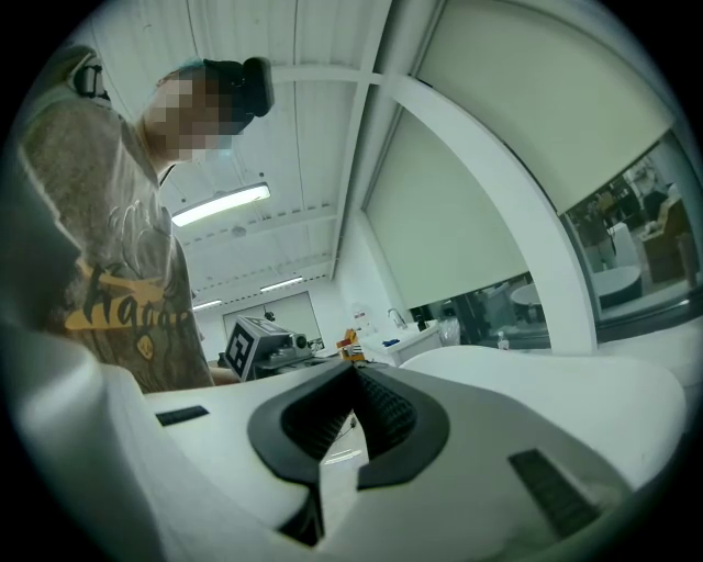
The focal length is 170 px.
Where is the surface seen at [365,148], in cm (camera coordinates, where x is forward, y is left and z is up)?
(146.6, -13.0, 135.2)

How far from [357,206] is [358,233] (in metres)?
0.390

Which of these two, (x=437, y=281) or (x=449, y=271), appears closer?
(x=449, y=271)

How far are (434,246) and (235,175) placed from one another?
217.7cm

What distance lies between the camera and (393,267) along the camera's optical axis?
79.93 inches

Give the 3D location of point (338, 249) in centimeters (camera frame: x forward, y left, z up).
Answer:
(387.4, 32.8, 67.7)

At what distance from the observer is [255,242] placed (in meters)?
2.762

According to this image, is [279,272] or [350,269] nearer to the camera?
[350,269]

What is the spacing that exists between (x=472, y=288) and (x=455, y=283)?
0.521 ft

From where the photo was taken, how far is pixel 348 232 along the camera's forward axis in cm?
283.1

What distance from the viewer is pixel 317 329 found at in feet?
16.123

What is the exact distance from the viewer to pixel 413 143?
3.507ft

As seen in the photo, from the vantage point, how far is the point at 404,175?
1.317m

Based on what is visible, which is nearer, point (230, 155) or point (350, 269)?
point (230, 155)

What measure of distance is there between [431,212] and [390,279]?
1058mm

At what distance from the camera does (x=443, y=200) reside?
1041mm

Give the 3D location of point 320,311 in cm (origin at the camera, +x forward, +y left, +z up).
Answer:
(516.9, 103.8, -105.5)

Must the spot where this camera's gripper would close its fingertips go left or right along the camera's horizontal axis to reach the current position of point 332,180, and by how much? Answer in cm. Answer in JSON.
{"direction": "left", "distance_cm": 27.3}

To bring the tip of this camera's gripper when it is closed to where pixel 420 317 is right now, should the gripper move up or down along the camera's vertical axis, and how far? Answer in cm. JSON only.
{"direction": "down", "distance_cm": 29.6}

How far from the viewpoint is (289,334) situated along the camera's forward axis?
8.55 inches

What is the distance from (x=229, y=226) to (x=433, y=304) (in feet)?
9.901

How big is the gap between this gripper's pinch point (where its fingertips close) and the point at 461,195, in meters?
1.201

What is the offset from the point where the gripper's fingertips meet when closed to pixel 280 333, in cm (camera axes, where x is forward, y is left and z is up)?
(9.8, 8.9, -2.0)

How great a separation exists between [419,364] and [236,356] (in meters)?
1.089

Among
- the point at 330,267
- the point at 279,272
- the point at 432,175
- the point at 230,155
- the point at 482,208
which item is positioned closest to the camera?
the point at 482,208

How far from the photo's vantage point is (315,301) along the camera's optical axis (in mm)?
5252

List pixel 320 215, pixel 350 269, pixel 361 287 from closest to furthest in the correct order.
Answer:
pixel 320 215, pixel 361 287, pixel 350 269
